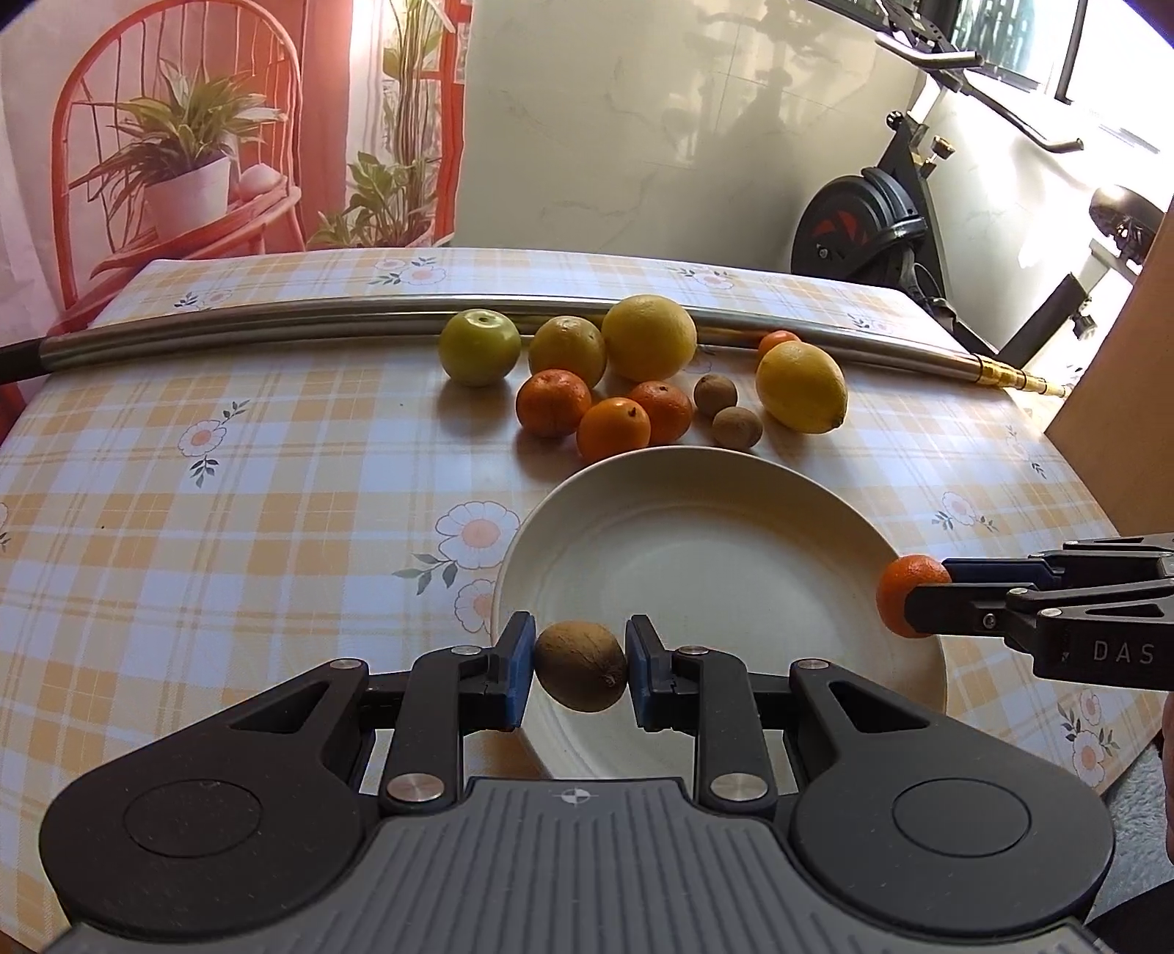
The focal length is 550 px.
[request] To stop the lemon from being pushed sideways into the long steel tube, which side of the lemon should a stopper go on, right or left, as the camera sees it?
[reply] left
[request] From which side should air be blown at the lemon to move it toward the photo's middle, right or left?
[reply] right
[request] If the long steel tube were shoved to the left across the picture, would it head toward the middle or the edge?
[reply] the edge
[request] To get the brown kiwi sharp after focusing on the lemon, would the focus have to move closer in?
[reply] yes
